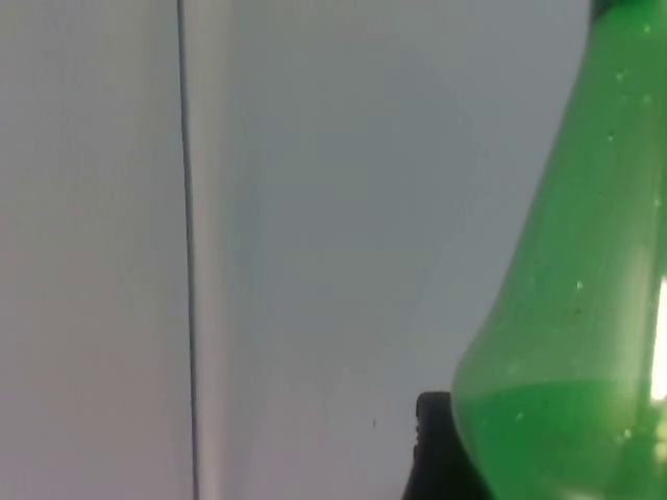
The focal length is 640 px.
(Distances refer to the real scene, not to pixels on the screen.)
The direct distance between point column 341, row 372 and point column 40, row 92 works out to nineteen centimetres.
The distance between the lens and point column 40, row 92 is twenty-two centimetres.
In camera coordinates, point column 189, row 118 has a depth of twenty-six centimetres.
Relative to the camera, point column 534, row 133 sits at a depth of thirty-nine centimetres.
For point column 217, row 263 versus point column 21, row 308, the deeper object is point column 217, row 263.
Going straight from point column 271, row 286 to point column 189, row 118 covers eight centimetres.
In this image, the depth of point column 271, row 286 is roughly thirty centimetres.
